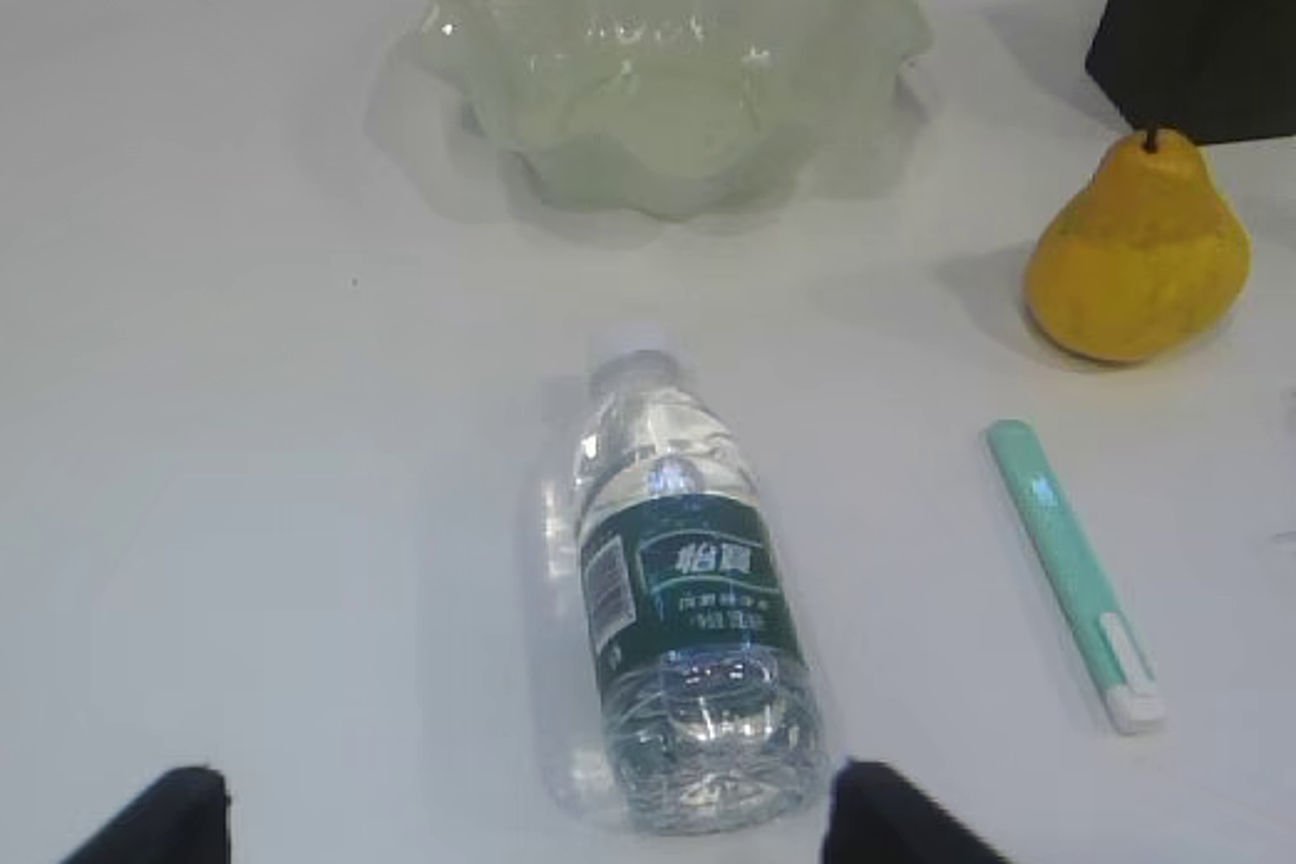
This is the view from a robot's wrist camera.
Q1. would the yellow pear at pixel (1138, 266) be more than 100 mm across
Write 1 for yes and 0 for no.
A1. 0

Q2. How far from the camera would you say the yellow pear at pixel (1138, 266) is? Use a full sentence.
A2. The depth of the yellow pear at pixel (1138, 266) is 0.43 m.

